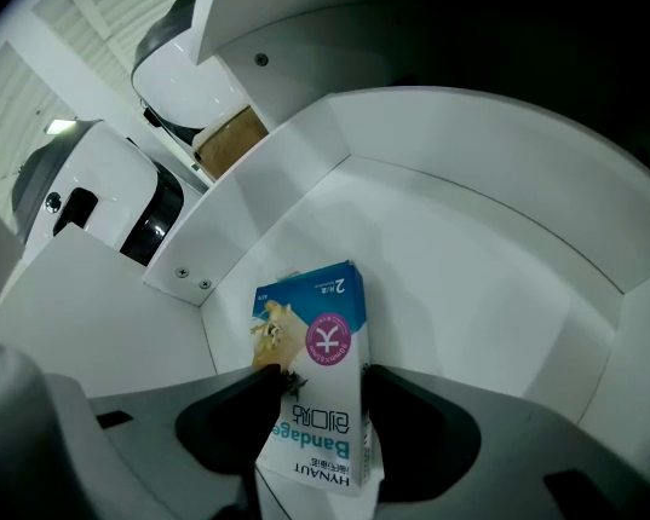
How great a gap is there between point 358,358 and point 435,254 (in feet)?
0.29

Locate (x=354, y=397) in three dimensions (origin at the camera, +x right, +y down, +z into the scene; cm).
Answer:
(1.3, 6.0, 6.7)

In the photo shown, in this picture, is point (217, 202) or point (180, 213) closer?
point (217, 202)

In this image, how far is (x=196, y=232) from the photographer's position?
0.17 metres

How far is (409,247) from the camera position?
12.8 cm

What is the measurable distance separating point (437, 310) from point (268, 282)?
146mm

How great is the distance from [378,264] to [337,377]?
0.09 m

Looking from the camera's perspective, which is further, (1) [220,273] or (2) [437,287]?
(1) [220,273]

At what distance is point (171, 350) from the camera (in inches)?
4.88

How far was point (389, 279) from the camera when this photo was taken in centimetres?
12.3

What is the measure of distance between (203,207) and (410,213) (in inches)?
7.55

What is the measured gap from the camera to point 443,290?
4.05 inches

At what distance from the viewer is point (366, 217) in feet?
0.53

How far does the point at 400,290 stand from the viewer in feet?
0.38

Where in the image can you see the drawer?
[507, 248]

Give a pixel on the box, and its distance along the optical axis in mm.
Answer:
(316, 344), 86 mm

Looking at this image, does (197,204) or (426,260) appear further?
(197,204)

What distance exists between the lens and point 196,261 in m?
0.18

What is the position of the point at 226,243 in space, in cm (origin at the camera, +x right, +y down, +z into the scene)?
(-11.1, -2.0, 19.4)
